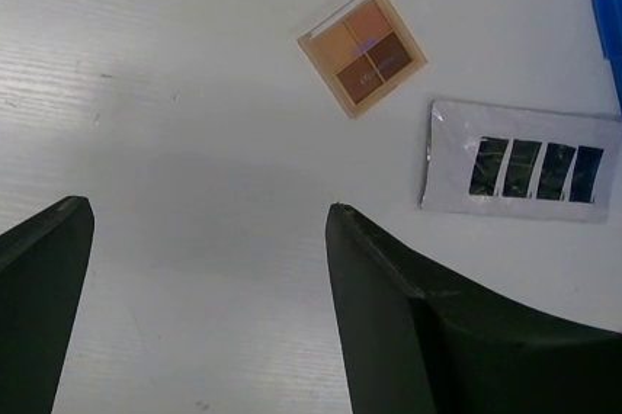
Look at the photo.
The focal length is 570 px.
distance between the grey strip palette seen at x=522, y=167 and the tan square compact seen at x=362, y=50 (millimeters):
158
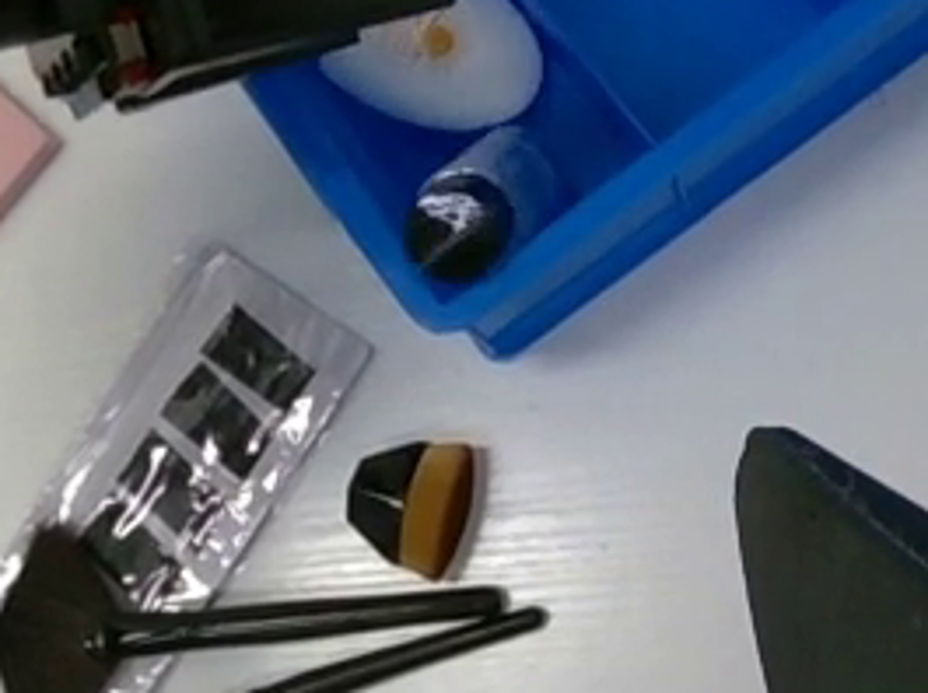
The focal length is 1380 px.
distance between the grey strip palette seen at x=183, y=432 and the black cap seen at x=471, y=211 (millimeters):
159
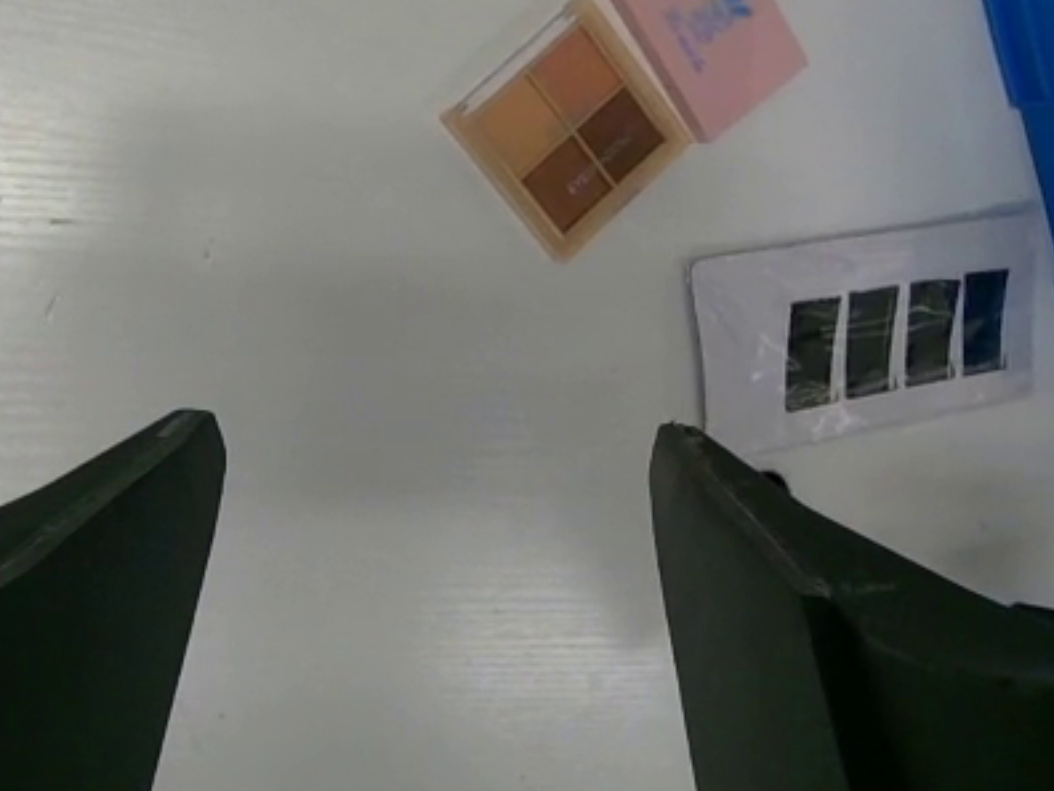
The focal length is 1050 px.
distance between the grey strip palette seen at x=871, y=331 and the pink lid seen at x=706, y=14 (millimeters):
147
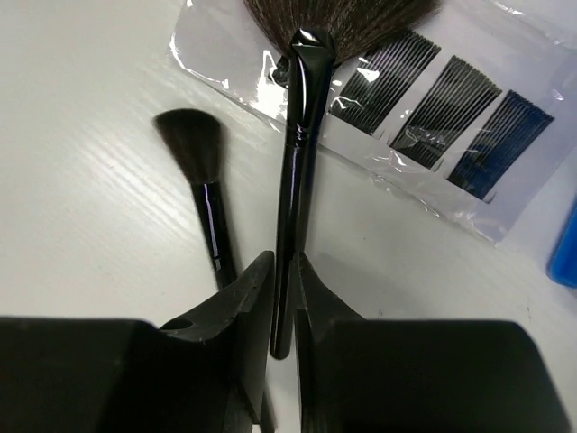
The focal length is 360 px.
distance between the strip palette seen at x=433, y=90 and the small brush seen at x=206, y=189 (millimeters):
106
